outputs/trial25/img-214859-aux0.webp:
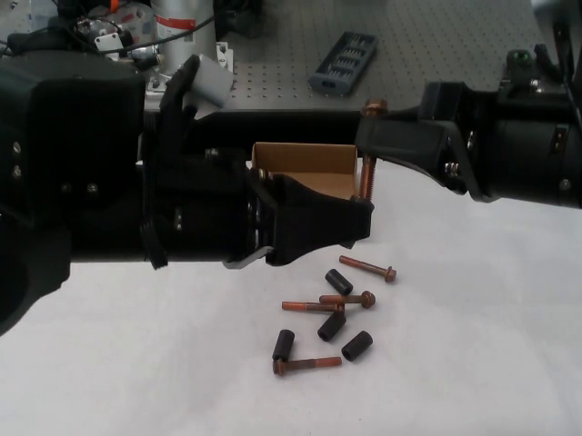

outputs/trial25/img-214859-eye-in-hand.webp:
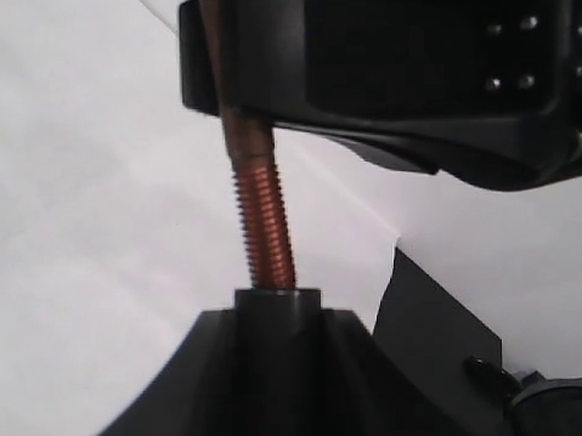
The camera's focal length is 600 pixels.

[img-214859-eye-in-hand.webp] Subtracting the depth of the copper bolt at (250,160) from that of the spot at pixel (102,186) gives 40.5 cm.
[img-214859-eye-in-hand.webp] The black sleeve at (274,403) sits 10.5 cm from the camera.
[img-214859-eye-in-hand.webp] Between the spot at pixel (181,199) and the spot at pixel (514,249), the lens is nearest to the spot at pixel (181,199).
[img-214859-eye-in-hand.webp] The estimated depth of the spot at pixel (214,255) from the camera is 55.3 cm.
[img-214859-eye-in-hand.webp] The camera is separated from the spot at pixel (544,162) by 13.0 cm.
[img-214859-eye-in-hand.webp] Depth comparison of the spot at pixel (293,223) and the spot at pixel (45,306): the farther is the spot at pixel (293,223).
